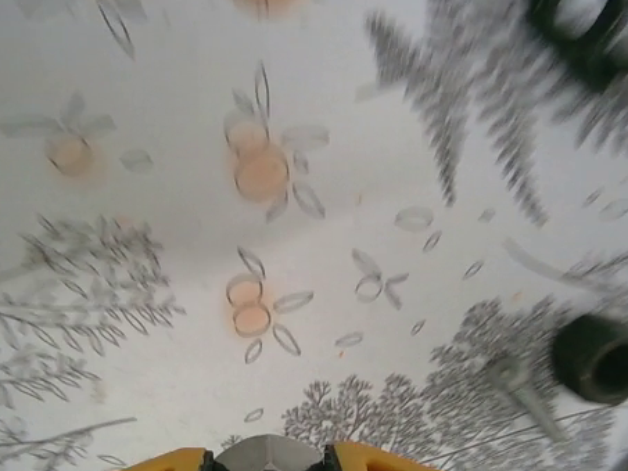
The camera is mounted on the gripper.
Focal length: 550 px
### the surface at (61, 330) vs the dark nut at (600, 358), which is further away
the dark nut at (600, 358)

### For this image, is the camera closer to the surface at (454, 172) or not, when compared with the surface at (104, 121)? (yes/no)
no

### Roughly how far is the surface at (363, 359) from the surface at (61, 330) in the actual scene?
around 79 millimetres

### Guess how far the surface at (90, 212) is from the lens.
around 120 millimetres

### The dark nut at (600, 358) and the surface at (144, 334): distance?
around 122 millimetres

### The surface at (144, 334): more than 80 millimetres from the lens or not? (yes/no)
yes

